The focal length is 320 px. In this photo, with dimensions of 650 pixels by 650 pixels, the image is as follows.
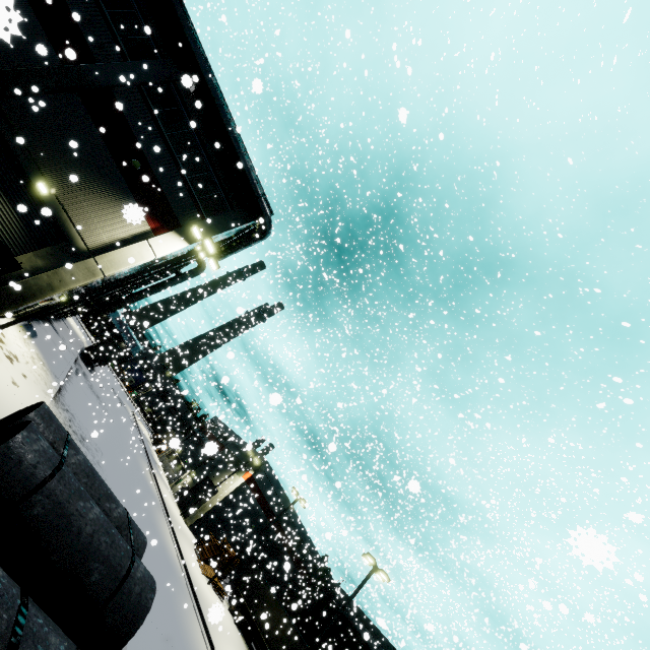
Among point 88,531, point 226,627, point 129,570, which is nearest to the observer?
point 88,531

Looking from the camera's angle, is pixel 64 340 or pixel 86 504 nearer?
pixel 86 504

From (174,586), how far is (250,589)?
2021cm

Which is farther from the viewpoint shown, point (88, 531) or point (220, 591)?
point (220, 591)

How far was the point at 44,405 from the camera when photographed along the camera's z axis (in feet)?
12.3

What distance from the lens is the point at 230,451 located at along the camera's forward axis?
47938mm

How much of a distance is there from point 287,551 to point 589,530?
52004 millimetres

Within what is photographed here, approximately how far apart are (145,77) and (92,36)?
8.12 feet

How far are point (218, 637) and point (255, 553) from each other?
19.9 metres

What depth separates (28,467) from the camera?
2848 mm

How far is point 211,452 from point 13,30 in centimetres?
295

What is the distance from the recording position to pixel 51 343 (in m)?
25.5

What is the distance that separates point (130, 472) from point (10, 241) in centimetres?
1971

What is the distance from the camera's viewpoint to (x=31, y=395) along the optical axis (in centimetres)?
1430

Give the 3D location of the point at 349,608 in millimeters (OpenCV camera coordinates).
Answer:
(3180, 36275, 41531)

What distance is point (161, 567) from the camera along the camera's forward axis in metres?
18.5

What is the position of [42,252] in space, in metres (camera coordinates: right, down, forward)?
(-12.66, -3.25, 14.55)

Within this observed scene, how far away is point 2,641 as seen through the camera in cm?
144

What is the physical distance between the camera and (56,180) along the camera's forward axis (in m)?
14.8

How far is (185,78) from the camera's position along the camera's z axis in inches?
193

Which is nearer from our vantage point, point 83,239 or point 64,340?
point 83,239

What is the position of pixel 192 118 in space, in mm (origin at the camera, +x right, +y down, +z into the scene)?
(-7341, -11447, 18000)

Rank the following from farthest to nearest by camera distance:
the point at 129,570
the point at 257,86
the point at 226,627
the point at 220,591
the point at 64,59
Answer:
the point at 220,591
the point at 226,627
the point at 64,59
the point at 257,86
the point at 129,570
